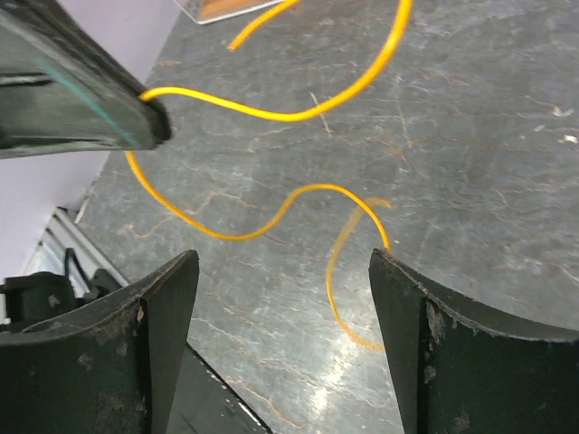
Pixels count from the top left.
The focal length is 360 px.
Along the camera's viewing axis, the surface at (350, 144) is 37 centimetres out.
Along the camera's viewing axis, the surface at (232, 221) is 43 centimetres out.
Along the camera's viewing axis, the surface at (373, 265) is 15 centimetres out.
